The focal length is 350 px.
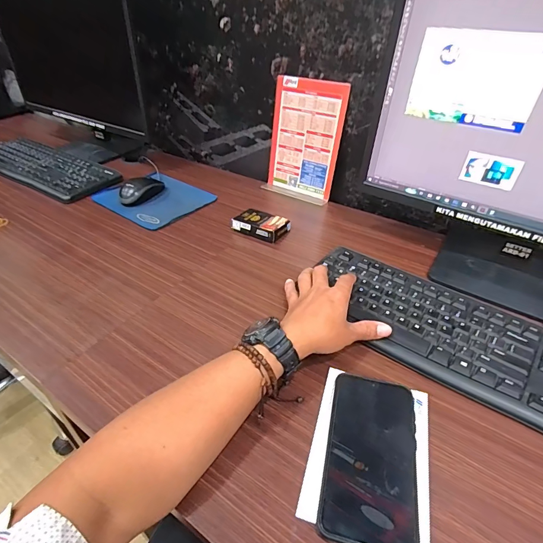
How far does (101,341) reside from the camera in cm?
43.8

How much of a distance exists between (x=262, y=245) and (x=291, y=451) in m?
0.368

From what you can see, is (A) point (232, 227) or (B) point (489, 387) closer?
(B) point (489, 387)

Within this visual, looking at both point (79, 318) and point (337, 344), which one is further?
point (79, 318)

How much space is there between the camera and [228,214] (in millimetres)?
714

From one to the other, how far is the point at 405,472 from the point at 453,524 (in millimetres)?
52

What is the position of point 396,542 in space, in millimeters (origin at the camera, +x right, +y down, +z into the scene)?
(98, 214, 271)

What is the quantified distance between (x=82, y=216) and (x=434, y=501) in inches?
27.66

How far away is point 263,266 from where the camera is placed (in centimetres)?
57.7

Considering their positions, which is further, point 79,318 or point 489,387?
point 79,318

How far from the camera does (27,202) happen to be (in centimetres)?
72.4

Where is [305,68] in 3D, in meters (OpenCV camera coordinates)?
(0.059, -0.373, 0.686)

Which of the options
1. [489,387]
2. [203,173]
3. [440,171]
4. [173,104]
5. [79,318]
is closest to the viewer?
[489,387]

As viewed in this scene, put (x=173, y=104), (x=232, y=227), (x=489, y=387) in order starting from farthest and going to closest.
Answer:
(x=173, y=104)
(x=232, y=227)
(x=489, y=387)

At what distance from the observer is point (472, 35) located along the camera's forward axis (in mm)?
453

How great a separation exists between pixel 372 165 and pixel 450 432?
1.333 ft

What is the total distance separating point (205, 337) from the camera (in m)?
0.449

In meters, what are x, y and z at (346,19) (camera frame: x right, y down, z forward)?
(0.120, -0.408, 0.613)

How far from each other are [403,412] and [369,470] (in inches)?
2.95

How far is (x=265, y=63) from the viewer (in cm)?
71.9

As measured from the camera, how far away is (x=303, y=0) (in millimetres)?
634

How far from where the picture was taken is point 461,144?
19.99 inches

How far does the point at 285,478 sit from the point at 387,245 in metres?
0.442
